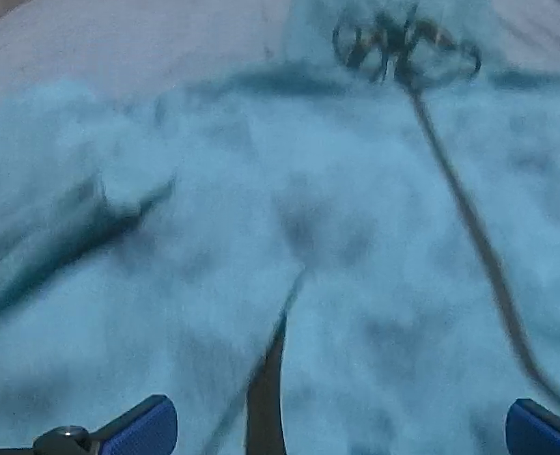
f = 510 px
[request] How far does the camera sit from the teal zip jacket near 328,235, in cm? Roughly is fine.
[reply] Approximately 38 centimetres.
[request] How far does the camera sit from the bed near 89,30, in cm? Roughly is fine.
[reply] Approximately 84 centimetres.
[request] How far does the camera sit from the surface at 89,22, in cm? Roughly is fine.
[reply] Approximately 88 centimetres.
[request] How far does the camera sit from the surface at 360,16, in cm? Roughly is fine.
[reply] Approximately 64 centimetres.
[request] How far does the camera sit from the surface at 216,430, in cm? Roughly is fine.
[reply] Approximately 24 centimetres.
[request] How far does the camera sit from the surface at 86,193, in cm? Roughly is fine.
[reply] Approximately 28 centimetres.
